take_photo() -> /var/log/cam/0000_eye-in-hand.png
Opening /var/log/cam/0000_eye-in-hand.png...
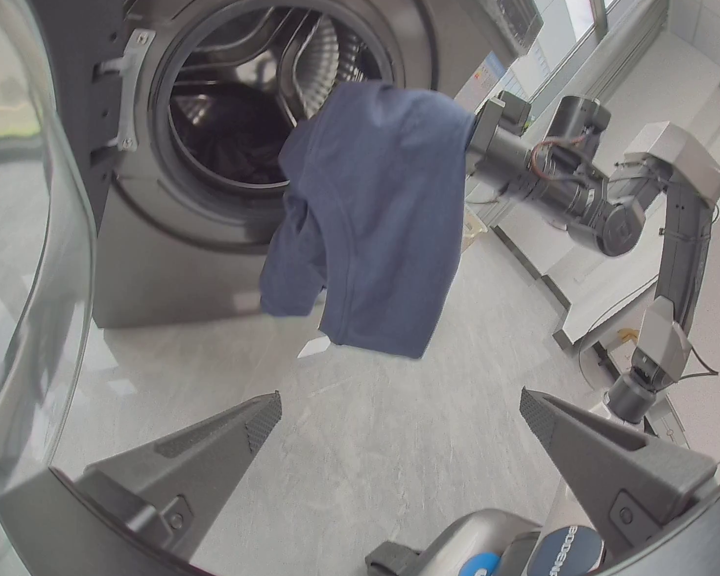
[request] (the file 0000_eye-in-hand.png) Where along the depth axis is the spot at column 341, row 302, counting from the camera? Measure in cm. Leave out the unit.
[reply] 23.7
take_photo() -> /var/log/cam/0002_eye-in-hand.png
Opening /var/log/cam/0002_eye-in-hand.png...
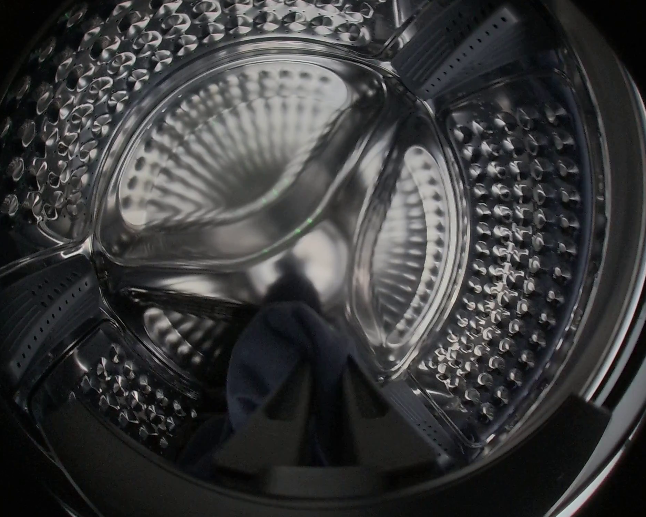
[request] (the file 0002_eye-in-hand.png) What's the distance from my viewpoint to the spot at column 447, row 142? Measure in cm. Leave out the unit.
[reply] 18.5
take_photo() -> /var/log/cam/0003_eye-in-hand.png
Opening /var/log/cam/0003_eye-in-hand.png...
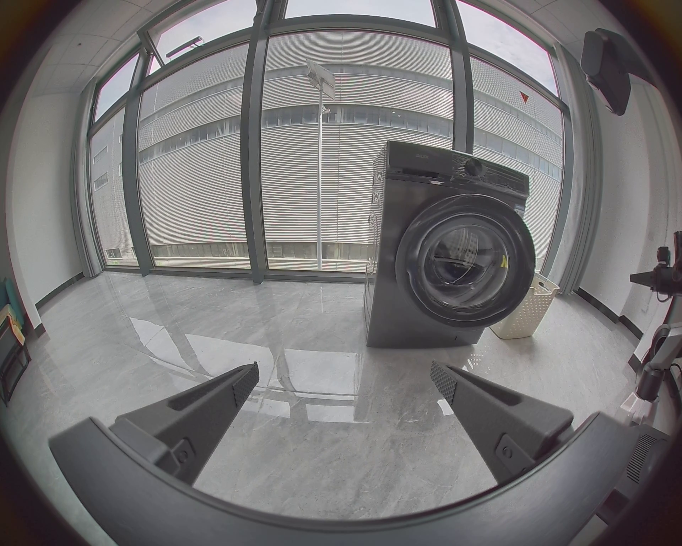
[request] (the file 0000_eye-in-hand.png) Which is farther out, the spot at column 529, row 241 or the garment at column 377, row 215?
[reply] spot at column 529, row 241
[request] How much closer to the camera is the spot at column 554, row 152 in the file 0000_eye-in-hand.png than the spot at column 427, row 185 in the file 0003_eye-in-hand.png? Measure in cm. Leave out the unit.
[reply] 34.8
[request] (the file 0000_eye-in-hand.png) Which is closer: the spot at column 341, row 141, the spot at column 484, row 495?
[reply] spot at column 341, row 141
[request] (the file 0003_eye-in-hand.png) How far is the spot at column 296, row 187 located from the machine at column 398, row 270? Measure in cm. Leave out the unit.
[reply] 100.6
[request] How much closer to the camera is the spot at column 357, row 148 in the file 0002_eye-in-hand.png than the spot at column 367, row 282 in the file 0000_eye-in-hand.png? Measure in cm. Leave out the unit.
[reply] 7.2
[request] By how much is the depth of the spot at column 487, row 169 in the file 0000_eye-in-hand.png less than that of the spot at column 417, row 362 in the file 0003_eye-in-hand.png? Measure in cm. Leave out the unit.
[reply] 56.2
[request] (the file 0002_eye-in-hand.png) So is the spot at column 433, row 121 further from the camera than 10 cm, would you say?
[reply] yes
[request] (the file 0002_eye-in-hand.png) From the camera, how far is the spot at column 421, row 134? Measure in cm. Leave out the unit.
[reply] 18.1
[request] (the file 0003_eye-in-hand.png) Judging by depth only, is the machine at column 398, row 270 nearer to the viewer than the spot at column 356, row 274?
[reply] yes
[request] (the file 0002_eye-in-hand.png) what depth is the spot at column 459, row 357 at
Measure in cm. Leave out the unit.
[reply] 20.8
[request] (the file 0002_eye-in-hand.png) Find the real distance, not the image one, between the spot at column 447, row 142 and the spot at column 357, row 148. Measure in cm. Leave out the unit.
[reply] 14.9
